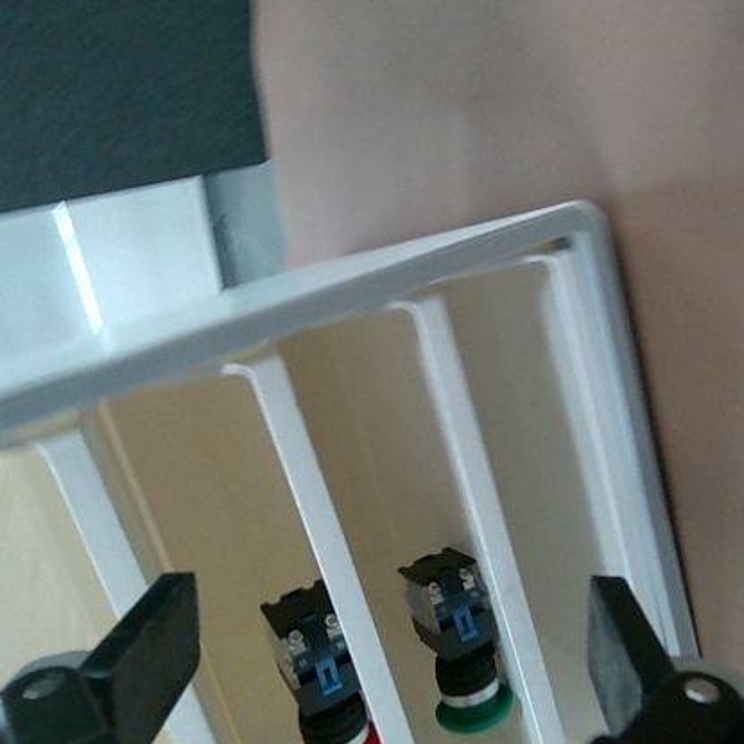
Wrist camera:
1. Find the gripper-frame vertical offset from the pointing axis to the red button at (x=325, y=687). Use a full sentence.
To line the gripper up with the red button at (x=325, y=687) in its own frame, it must move 9 cm down.
2. The gripper must shift which way to line up with the red button at (x=325, y=687), left or right? Use a full sentence.
Horizontally, the red button at (x=325, y=687) is offset from the gripper to the left.
3. how far is the red button at (x=325, y=687) in front of gripper along the direction its pointing
Use a full sentence.
Only counting the approach direction, the red button at (x=325, y=687) is forward of the fingertip plane by 12 cm.
